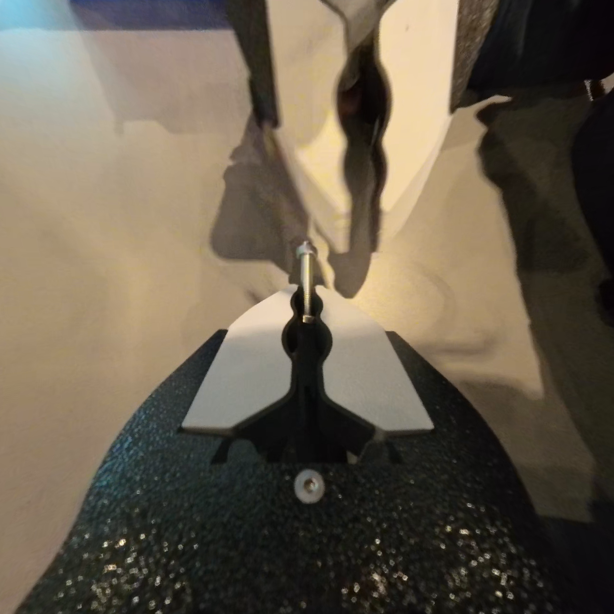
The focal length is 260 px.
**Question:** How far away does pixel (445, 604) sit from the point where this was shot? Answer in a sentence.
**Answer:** Pixel (445, 604) sits about 3.7 centimeters away.

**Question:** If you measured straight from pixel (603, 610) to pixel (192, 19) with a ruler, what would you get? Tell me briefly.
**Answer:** ~43.2 centimeters

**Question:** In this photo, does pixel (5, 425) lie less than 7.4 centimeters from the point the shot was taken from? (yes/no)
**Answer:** no

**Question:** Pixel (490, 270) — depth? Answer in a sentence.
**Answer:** It's about 15.6 centimeters away.

